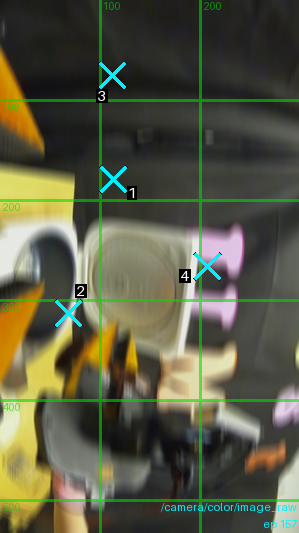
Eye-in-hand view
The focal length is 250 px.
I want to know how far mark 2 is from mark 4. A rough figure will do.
Approximately 52 centimetres
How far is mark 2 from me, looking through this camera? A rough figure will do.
Approximately 47 centimetres
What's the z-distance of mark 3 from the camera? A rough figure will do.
Approximately 38 centimetres
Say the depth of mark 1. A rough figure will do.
Approximately 73 centimetres
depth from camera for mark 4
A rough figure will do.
Approximately 80 centimetres
